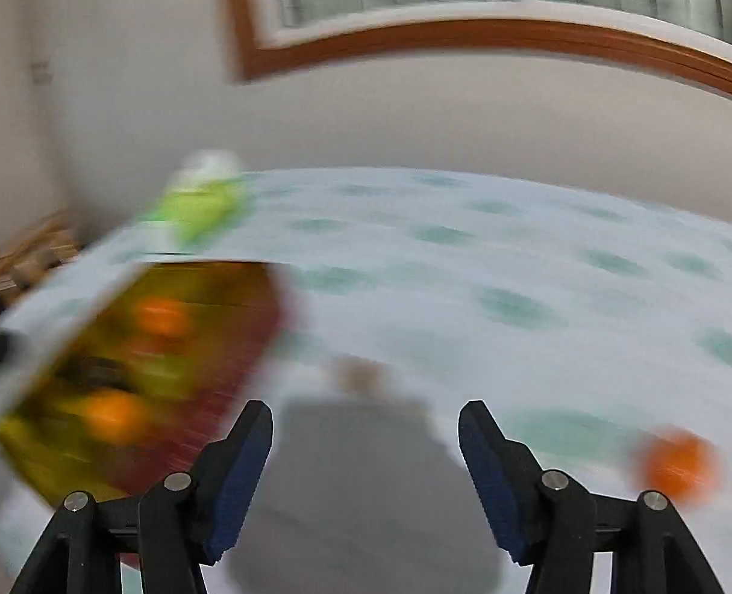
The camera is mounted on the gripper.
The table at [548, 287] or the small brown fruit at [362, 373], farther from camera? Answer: The table.
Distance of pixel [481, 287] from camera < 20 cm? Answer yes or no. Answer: No.
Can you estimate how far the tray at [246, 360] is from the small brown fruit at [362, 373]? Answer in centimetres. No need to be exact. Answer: ~8 cm.
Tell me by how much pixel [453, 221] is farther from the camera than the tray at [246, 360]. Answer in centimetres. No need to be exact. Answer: ~19 cm.
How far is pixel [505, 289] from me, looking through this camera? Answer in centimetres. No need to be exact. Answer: ~30 cm.
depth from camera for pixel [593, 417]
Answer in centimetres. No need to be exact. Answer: ~19 cm.
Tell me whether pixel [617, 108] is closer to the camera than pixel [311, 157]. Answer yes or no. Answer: Yes.
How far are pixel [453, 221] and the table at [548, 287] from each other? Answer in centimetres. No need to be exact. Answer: ~16 cm.
